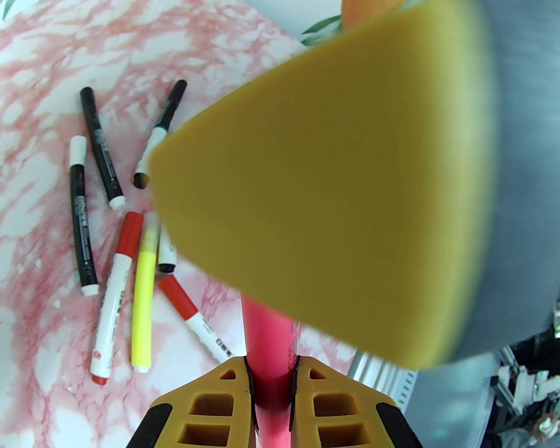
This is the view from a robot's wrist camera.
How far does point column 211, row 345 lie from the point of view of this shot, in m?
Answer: about 0.224m
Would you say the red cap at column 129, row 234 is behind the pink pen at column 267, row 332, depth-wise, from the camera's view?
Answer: yes
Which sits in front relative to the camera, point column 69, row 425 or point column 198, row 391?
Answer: point column 198, row 391
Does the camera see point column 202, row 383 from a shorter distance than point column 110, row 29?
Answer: yes
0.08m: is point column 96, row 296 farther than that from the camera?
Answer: yes
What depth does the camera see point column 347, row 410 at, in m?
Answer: about 0.066m
